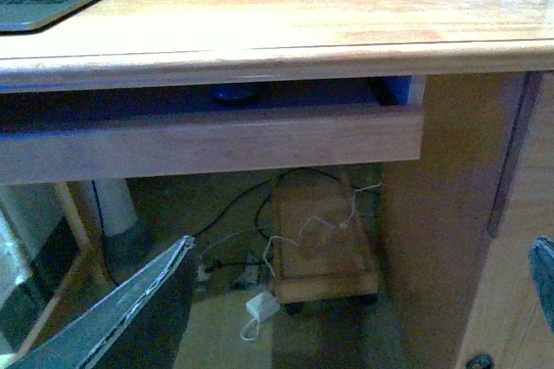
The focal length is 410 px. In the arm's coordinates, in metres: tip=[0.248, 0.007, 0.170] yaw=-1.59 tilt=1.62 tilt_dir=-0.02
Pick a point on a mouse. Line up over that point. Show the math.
Mouse: at (233, 95)
Going straight down, the gripper lands at: (358, 317)
Offset right in the image ≈ -0.092 m
Offset up in the image ≈ 0.259 m
Image right, in the arm's axes = (cos(yaw), sin(yaw)) = (cos(-1.59), sin(-1.59)) = (-0.019, -1.000)
Image up, in the arm's axes = (-sin(yaw), cos(yaw)) = (1.000, -0.019)
Move = offset right × image right + offset up × image up = -0.092 × (-0.019, -1.000) + 0.259 × (1.000, -0.019) = (0.261, 0.087) m
New position = tip + move = (0.248, 0.007) + (0.261, 0.087) = (0.509, 0.094) m
Distance to move = √(0.261² + 0.087²) = 0.275 m
Lined up before moving (within 0.02 m)? 0.275 ≥ 0.02, so no
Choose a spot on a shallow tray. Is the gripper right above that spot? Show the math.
Shallow tray: at (205, 141)
Going straight down, the gripper lands at: (358, 317)
Offset right in the image ≈ -0.116 m
Offset up in the image ≈ 0.237 m
Image right, in the arm's axes = (cos(yaw), sin(yaw)) = (cos(-1.59), sin(-1.59)) = (-0.019, -1.000)
Image up, in the arm's axes = (-sin(yaw), cos(yaw)) = (1.000, -0.019)
Move = offset right × image right + offset up × image up = -0.116 × (-0.019, -1.000) + 0.237 × (1.000, -0.019) = (0.239, 0.111) m
New position = tip + move = (0.248, 0.007) + (0.239, 0.111) = (0.487, 0.118) m
Distance to move = √(0.239² + 0.111²) = 0.264 m
Lined up (within 0.02 m)? 0.264 ≥ 0.02, so no
